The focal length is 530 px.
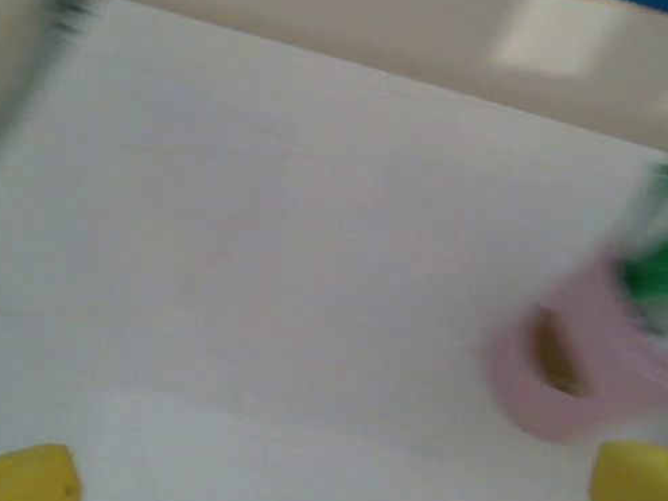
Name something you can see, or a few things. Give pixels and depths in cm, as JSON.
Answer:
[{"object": "pink holder", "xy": [594, 368], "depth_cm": 30.4}]

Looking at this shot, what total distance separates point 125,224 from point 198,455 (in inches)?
7.43

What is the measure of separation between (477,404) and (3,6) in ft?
1.76

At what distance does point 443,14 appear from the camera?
1.711ft

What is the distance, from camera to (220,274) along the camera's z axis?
0.41 m

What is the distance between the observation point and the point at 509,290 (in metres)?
0.46

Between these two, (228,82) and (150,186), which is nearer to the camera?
(150,186)

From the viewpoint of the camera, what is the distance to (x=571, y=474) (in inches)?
15.06

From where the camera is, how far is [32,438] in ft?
1.06

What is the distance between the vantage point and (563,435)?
373 millimetres

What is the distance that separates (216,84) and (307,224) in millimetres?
176

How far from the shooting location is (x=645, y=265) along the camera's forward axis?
27.0 centimetres

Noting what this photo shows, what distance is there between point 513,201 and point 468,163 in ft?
0.19

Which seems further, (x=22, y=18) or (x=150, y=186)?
(x=22, y=18)

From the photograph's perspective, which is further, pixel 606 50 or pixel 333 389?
pixel 606 50

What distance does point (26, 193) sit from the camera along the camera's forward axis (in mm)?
412

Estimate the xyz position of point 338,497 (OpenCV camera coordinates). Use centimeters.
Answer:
(0.3, 16.3, 34.2)

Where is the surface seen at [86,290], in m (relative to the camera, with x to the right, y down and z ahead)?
(-0.181, 0.029, 0.381)
